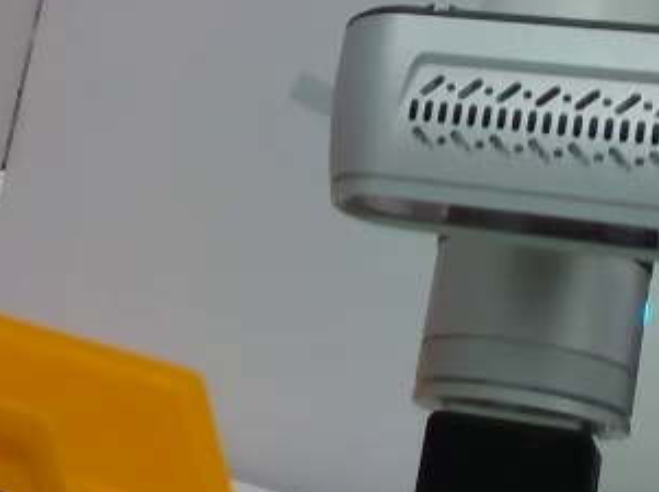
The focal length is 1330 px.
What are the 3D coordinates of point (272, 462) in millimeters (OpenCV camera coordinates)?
(-38, 146, 897)

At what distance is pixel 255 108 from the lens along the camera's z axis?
89.4cm

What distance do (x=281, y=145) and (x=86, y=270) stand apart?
0.159 m

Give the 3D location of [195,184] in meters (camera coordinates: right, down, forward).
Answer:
(-0.090, -0.041, 0.904)

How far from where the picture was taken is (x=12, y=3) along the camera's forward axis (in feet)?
2.895

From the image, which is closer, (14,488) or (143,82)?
(14,488)

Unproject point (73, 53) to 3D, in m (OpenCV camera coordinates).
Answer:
(-0.173, -0.131, 0.916)

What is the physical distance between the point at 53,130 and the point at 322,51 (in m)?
0.193

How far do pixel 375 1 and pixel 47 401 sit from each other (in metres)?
0.392

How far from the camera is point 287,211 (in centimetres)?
89.2

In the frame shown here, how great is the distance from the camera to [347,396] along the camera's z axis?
88.7cm

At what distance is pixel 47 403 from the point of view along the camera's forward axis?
60.2 cm

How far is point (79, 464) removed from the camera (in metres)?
0.599

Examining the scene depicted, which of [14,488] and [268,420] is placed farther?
[268,420]

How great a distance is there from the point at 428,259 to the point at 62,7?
0.301 m

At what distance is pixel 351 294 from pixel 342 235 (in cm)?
4.0

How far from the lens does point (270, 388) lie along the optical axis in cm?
89.7

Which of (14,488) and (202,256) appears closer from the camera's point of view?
(14,488)

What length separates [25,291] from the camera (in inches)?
36.48

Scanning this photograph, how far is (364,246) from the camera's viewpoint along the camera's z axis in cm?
88.3

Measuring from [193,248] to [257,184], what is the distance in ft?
0.201
